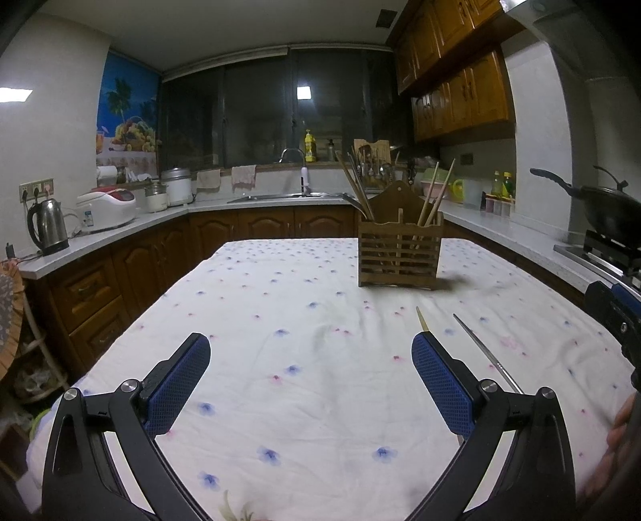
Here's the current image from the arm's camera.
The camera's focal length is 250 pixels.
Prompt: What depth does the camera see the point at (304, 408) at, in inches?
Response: ~7.6 inches.

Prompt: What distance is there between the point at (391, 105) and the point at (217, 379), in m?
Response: ~2.313 metres.

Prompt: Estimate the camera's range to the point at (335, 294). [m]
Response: ~0.401 metres.

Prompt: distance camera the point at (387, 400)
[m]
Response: ~0.193 metres.

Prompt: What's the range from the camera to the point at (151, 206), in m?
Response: ~1.405 metres.

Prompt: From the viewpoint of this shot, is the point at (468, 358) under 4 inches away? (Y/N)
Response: N.

